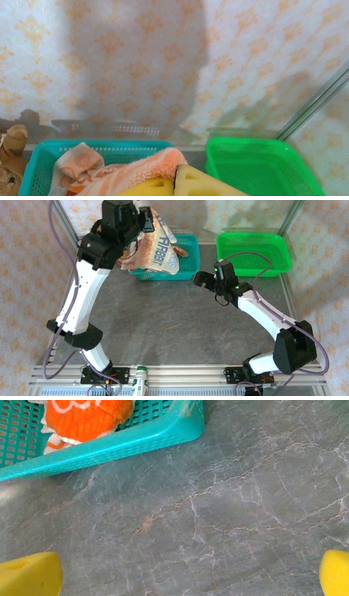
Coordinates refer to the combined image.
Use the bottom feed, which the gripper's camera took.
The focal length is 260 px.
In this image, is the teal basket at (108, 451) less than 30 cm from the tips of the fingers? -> Yes.
